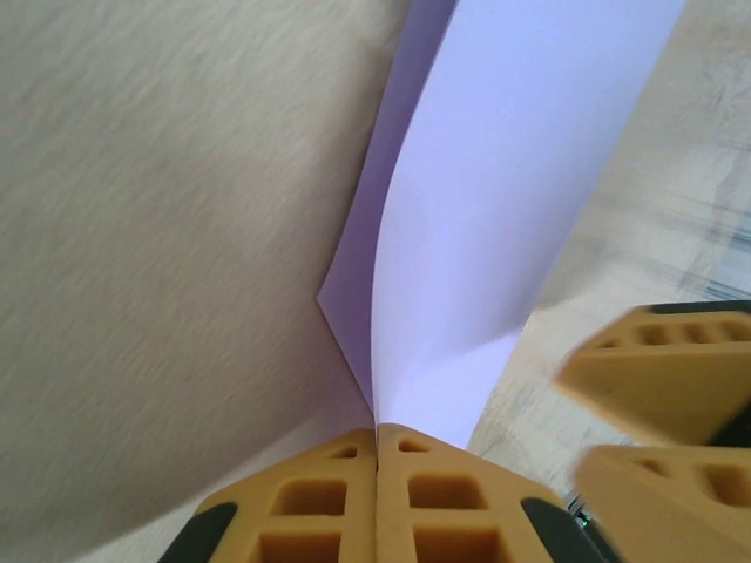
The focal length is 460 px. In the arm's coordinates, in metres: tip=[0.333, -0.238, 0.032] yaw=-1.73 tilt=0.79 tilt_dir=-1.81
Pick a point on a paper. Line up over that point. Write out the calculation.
Paper: at (535, 82)
Spot straight below the gripper: (324, 405)
Error right in the image: about 0.068 m
Error up in the image: about 0.064 m
Image right, in the arm's axes = (cos(yaw), sin(yaw)) = (cos(-1.73), sin(-1.73)) = (-0.159, -0.987)
Image up, in the arm's axes = (-sin(yaw), cos(yaw)) = (0.987, -0.159)
Move = error right * image right + error up * image up = 0.068 * (-0.159, -0.987) + 0.064 * (0.987, -0.159) = (0.052, -0.077) m
Target = tip + move = (0.333, -0.238) + (0.052, -0.077) = (0.385, -0.315) m
Length of the move = sqrt(0.052^2 + (-0.077)^2) = 0.093 m
Lined up before moving (within 0.02 m)? 0.093 >= 0.02, so no
